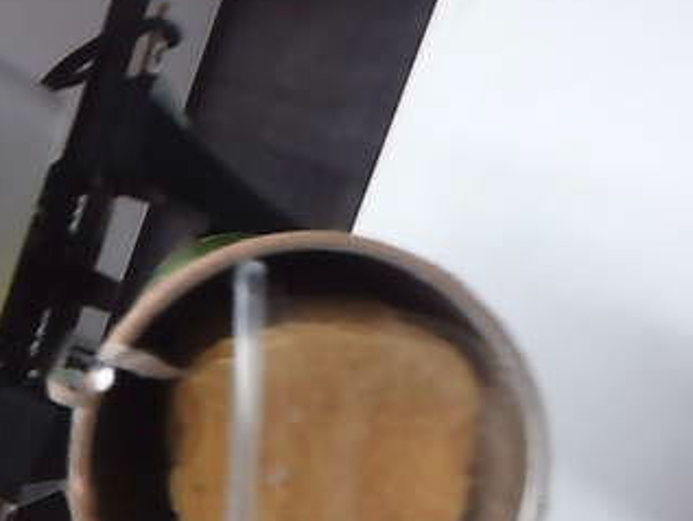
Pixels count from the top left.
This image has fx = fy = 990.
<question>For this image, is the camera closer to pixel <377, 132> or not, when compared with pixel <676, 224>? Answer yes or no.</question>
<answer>No.</answer>
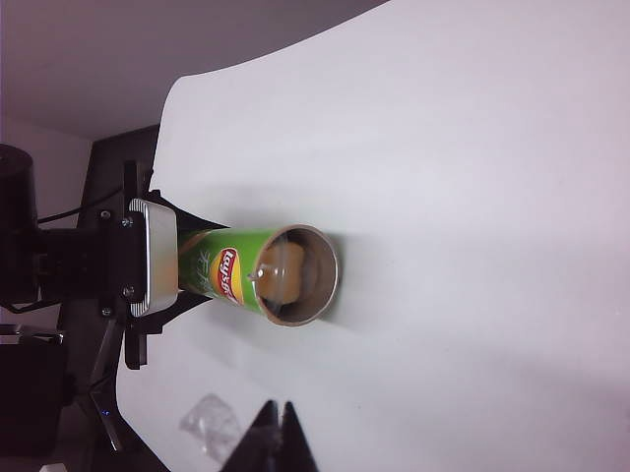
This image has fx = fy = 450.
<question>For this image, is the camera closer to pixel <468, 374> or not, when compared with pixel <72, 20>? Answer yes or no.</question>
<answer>Yes.</answer>
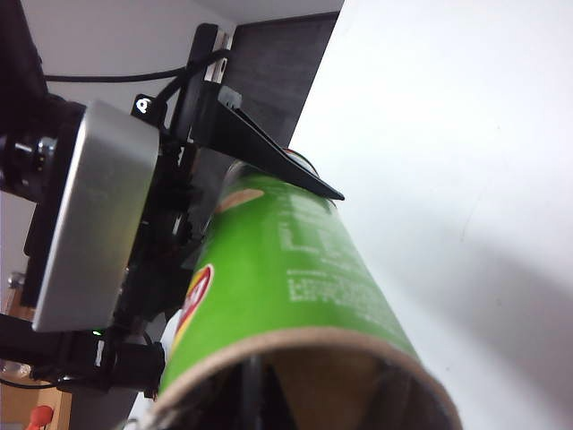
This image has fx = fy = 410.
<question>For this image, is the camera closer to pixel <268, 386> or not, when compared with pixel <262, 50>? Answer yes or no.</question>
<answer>Yes.</answer>
